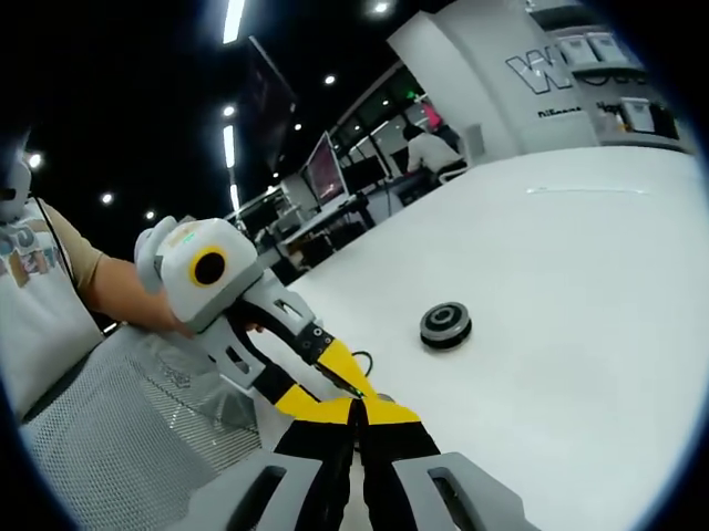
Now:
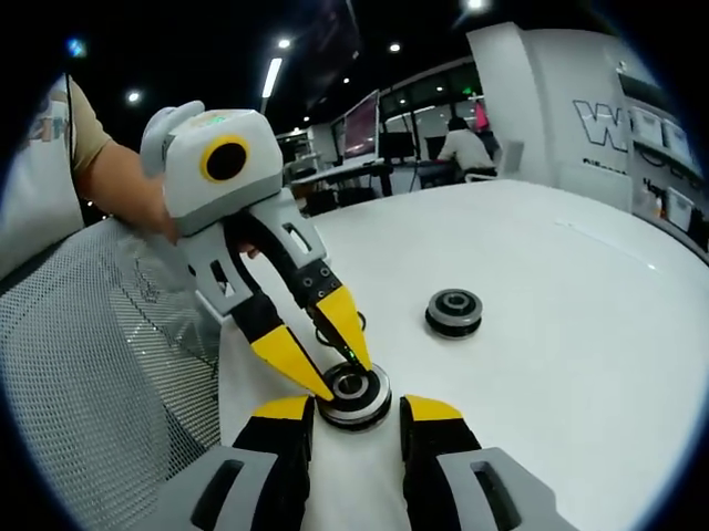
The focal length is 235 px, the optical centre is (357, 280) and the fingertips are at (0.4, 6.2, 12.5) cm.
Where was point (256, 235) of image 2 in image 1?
[255, 316]
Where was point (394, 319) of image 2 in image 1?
[395, 346]
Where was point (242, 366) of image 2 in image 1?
[276, 422]
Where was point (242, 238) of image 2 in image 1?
[246, 320]
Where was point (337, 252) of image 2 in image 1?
[336, 301]
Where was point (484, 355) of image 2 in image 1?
[480, 355]
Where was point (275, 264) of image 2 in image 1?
[278, 335]
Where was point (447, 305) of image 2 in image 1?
[435, 323]
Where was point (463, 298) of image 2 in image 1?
[448, 310]
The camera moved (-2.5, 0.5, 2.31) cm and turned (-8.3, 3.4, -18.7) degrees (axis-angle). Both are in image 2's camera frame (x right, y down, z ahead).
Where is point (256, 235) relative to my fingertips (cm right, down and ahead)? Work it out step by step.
Same point in image 1: (255, 316)
Lens distortion: too large to triangulate
Depth by eye: about 13.3 cm
Right of the camera: about -6.2 cm
Down from the camera: about -2.8 cm
From the fingertips = (right, down, depth) - fingertips = (-6.2, -2.8, 13.3) - (0.4, 6.2, 12.5) = (-6.6, -9.0, 0.8) cm
Between the fingers? no
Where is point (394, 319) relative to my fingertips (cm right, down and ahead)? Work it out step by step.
Same point in image 1: (395, 346)
Lens distortion: small
Without the rotation = (395, 346) rotated by (8.3, -3.4, 18.7) degrees = (363, 317)
Shift in x = 363 - 394 = -31 px
Pixels from centre = 363 - 357 = 6 px
Depth = (focal length * move right - pixels from centre * move ahead) / shift = (235 * (-2.5) - 6 * 2.31) / (-31) = (-587.5 - 13.86) / (-31) = -601.36 / (-31) = 19.4 cm
Right of the camera: about 3.2 cm
Down from the camera: about 3.3 cm
From the fingertips = (right, down, depth) - fingertips = (3.2, 3.3, 19.4) - (0.4, 6.2, 12.5) = (2.8, -2.9, 6.9) cm
Between the fingers? no
